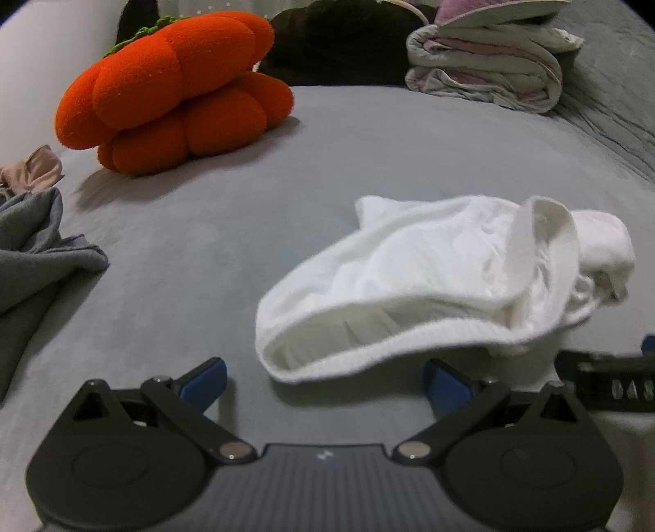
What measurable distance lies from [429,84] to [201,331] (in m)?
0.84

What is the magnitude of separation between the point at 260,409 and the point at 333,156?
0.29 meters

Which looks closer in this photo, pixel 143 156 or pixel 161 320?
pixel 161 320

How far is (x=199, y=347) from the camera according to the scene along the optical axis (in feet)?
0.49

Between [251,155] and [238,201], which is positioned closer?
[238,201]

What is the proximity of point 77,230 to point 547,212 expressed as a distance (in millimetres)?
439

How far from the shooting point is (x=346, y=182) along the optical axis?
27.2 cm

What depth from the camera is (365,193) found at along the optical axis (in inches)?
9.96

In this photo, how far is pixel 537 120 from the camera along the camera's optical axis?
545 mm

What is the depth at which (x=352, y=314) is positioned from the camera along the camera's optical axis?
12.4 cm

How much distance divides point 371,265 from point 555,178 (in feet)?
1.13

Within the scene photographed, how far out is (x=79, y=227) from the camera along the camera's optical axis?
271 millimetres

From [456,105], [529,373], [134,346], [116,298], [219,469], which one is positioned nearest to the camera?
[219,469]

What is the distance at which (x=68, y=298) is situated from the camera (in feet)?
0.61

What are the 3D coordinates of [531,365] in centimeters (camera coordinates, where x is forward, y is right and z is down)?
(12.5, 10.5, 4.1)

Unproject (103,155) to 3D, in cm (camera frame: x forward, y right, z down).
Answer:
(33.1, -33.0, -19.4)

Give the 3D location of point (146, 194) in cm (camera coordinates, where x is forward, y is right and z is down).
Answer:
(30.2, -21.1, -10.8)

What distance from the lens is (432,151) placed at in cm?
33.3

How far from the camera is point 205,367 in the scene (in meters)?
0.11

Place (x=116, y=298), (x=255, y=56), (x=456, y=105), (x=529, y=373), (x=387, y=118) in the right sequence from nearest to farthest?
(x=529, y=373), (x=116, y=298), (x=255, y=56), (x=387, y=118), (x=456, y=105)

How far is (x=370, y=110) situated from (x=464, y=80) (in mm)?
397

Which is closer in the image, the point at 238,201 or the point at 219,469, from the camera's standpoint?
the point at 219,469

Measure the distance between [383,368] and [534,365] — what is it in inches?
3.18
